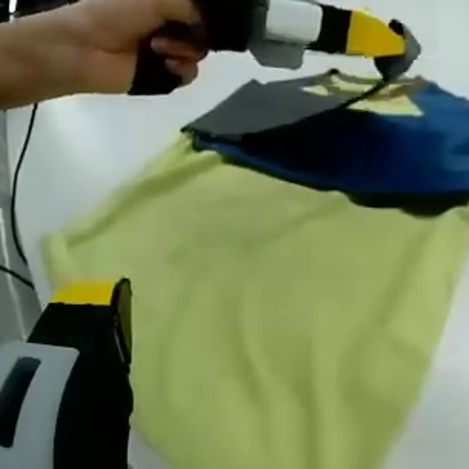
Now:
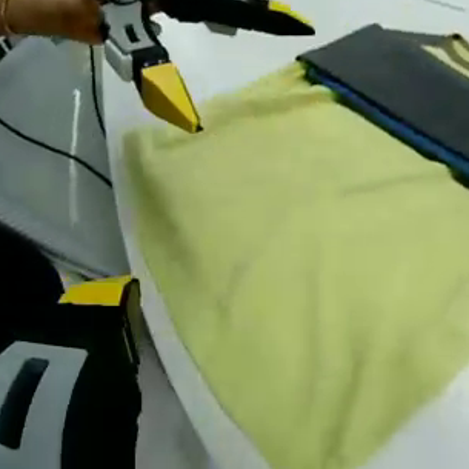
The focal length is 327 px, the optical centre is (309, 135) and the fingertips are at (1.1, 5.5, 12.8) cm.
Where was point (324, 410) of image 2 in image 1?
[291, 460]
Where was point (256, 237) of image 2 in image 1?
[176, 308]
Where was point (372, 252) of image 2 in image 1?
[290, 294]
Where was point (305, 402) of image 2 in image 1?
[267, 457]
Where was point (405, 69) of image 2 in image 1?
[287, 114]
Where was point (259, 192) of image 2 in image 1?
[168, 266]
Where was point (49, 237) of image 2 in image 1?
out of view
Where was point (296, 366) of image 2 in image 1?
[246, 422]
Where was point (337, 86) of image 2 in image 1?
[224, 147]
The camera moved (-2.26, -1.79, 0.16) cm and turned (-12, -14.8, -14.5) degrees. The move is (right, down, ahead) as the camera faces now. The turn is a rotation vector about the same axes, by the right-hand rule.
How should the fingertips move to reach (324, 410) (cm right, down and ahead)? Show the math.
In image 1: (291, 460)
Lens distortion: too large to triangulate
Depth ≈ 12.8 cm
Right of the camera ≈ 0.8 cm
Down from the camera ≈ 14.6 cm
Offset = (right, down, depth) - fingertips = (0.8, 14.6, 12.8) - (1.1, 5.5, 12.8) = (-0.3, 9.1, 0.0) cm
Between the fingers? no
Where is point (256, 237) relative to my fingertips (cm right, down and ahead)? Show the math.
In image 1: (176, 308)
Lens distortion: too large to triangulate
Depth ≈ 22.5 cm
Right of the camera ≈ -3.8 cm
Down from the camera ≈ 7.3 cm
Offset = (right, down, depth) - fingertips = (-3.8, 7.3, 22.5) - (1.1, 5.5, 12.8) = (-4.9, 1.8, 9.7) cm
Between the fingers? no
